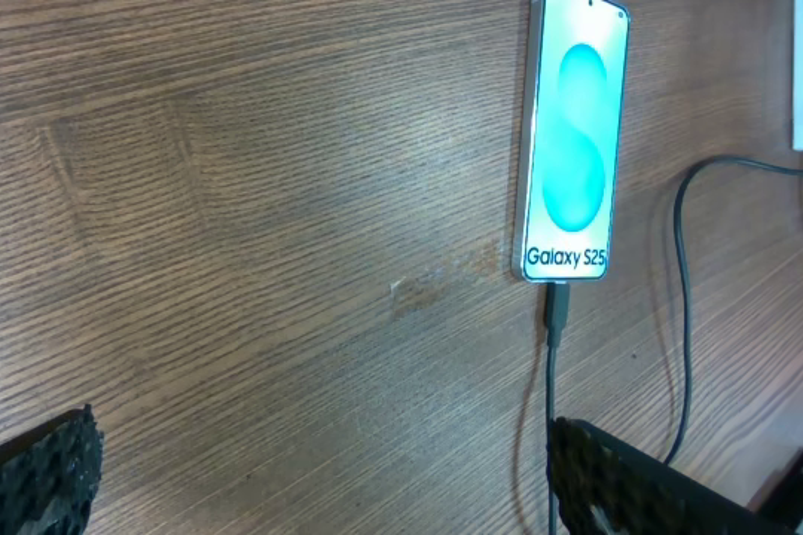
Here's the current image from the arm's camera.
- Tell me the horizontal and vertical moves to align the end effector with the phone seen at (579, 30).
- 12.0 cm to the right, 7.4 cm up
- After a 8 cm push forward along its pointing axis, is the end effector still shy of the phone seen at (579, 30)? Reply YES or NO.
- YES
